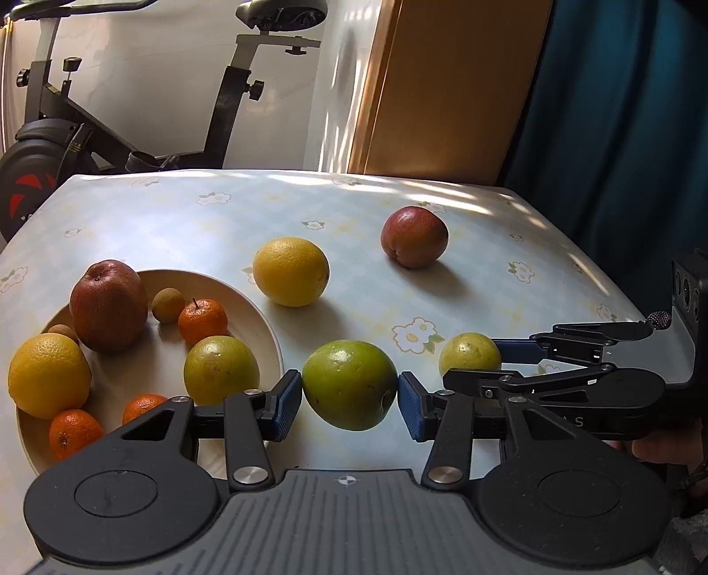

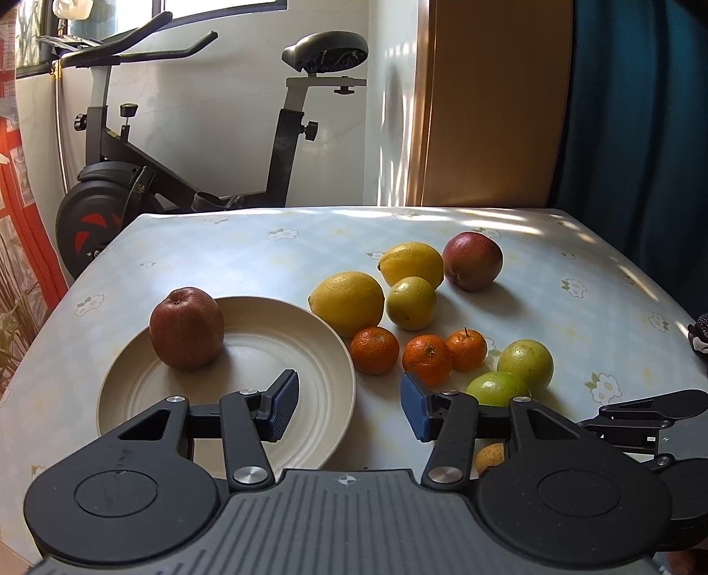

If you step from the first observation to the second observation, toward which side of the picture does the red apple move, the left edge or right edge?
left edge
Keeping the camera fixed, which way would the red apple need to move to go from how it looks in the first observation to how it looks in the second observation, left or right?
left
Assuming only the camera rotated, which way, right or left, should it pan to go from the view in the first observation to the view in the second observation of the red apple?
right
